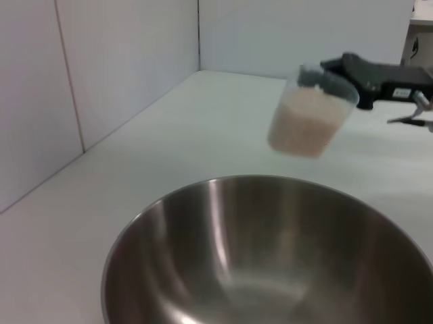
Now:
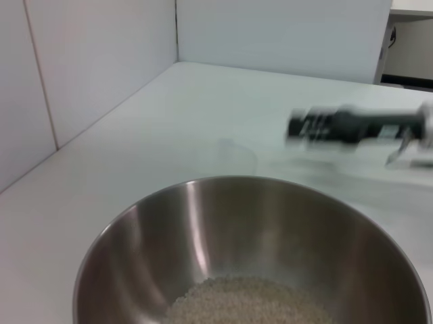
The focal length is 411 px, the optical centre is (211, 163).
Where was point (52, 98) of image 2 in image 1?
[81, 102]
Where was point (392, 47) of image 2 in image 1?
[414, 58]
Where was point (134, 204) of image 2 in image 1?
[160, 199]
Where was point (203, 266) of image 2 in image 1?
[223, 262]
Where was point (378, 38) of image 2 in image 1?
[397, 48]
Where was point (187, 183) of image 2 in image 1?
[209, 181]
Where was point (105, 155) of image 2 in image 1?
[129, 157]
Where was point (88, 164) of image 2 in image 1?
[113, 165]
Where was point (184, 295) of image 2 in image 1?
[206, 289]
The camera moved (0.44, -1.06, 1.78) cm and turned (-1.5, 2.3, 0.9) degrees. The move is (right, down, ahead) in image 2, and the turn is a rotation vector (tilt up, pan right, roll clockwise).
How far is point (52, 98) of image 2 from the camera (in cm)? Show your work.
Same point in image 1: (81, 102)
Lens distortion: small
Corrected for the turn = (81, 102) rotated by (1.5, -2.3, -0.9) degrees = (61, 92)
Parallax in x = 61 - 52 = 9 px, too small to triangulate
Depth: about 53.5 cm
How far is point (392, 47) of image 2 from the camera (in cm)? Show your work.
Same point in image 1: (414, 58)
Lens distortion: small
Corrected for the turn = (414, 58) rotated by (1.5, -2.3, -0.9) degrees = (393, 46)
Parallax in x = 393 - 392 = 1 px, too small to triangulate
Depth: about 178.8 cm
